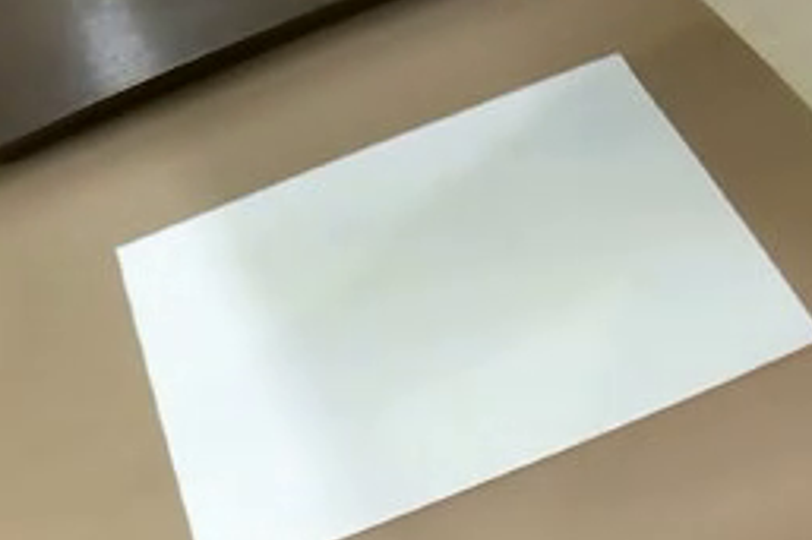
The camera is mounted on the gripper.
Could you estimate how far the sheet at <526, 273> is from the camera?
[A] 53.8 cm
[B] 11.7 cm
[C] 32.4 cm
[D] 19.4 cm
A
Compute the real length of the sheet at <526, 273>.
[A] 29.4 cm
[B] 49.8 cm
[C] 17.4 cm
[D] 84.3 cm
A
